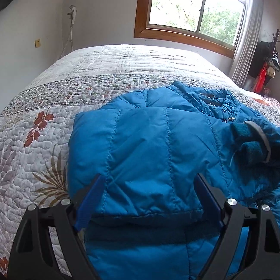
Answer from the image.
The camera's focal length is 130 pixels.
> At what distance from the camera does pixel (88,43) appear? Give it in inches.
approximately 47.7 inches
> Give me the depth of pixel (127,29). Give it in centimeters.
approximately 116.0 centimeters
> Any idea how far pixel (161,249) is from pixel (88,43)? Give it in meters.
approximately 1.822 meters
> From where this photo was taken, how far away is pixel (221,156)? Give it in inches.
approximately 5.3 inches
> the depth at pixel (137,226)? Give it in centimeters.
approximately 10.7 centimeters
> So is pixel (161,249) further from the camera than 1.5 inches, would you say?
yep
